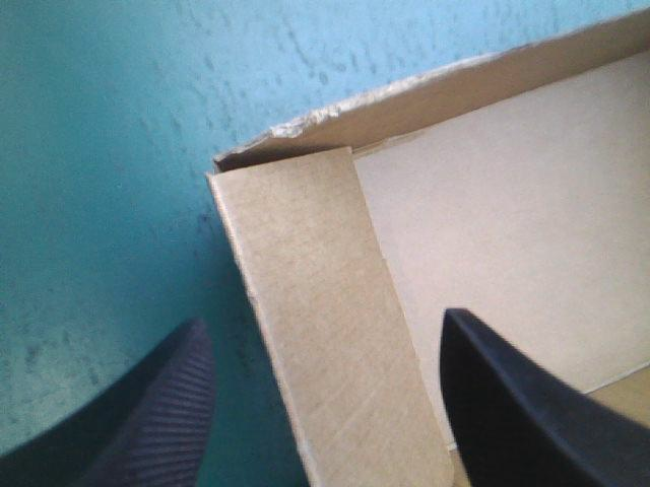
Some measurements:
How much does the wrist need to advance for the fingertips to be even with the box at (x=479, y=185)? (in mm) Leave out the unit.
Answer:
170
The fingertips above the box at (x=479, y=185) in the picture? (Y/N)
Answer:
N.
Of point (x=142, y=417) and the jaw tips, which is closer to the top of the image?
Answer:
The jaw tips.
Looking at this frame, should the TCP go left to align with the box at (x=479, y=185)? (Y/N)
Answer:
N.
